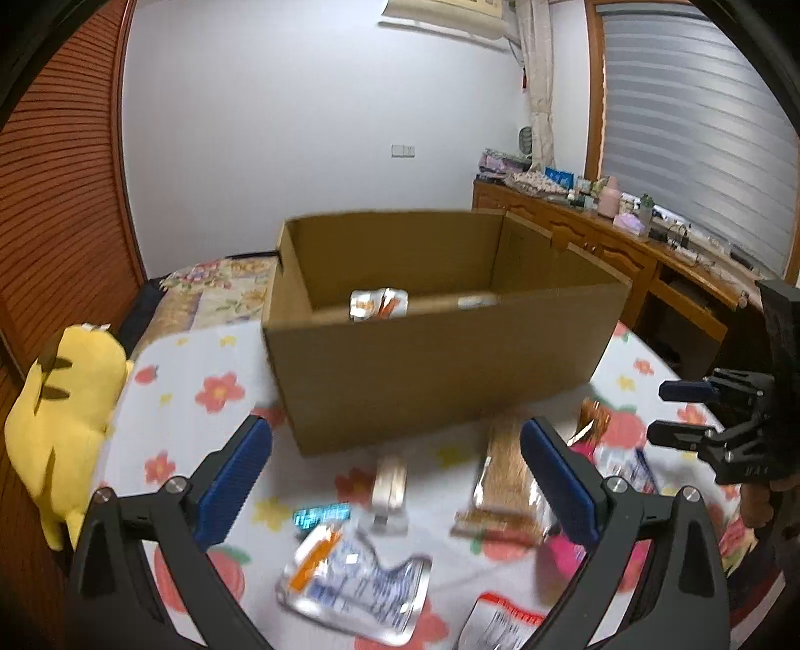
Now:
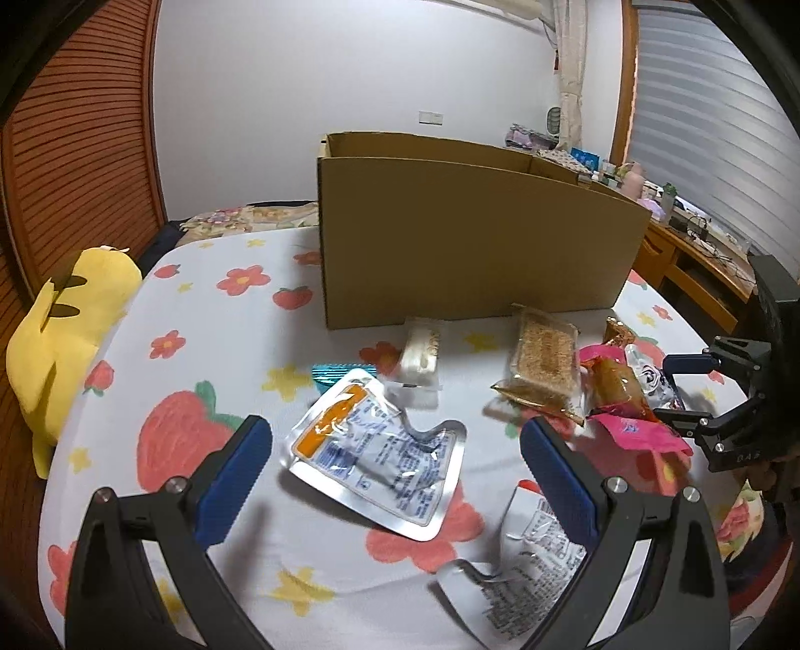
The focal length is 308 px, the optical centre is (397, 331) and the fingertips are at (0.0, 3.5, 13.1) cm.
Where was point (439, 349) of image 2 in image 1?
[408, 477]
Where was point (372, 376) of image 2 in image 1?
[345, 518]
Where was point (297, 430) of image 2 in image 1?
[287, 570]
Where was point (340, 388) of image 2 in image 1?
[318, 534]
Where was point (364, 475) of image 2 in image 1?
[346, 603]
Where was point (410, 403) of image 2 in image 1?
[382, 532]
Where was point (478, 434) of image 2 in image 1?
[444, 556]
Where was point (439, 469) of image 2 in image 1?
[408, 595]
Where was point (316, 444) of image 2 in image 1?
[304, 581]
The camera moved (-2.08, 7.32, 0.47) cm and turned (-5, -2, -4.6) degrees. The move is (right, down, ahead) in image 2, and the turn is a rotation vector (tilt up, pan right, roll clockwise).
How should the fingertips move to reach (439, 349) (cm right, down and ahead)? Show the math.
In image 1: (408, 477)
Lens distortion: too large to triangulate
Estimated depth: about 21.7 cm
Right of the camera = (x - centre x) * depth / focal length = (439 - 397) * 21.7 / 308 = 3.0 cm
Down from the camera = (y - centre y) * depth / focal length = (349 - 331) * 21.7 / 308 = 1.3 cm
Offset = (right, down, depth) - fingertips = (3.0, 1.3, 21.7) - (0.0, 3.5, 13.1) = (3.0, -2.2, 8.6) cm
Between the fingers? no
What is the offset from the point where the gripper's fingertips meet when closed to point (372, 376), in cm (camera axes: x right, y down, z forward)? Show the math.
In image 1: (345, 518)
Lens distortion: too large to triangulate
Estimated depth: about 18.0 cm
Right of the camera = (x - centre x) * depth / focal length = (372 - 397) * 18.0 / 308 = -1.5 cm
Down from the camera = (y - centre y) * depth / focal length = (376 - 331) * 18.0 / 308 = 2.6 cm
Offset = (right, down, depth) - fingertips = (-1.5, 2.6, 18.0) - (0.0, 3.5, 13.1) = (-1.5, -0.9, 4.9) cm
Between the fingers? no
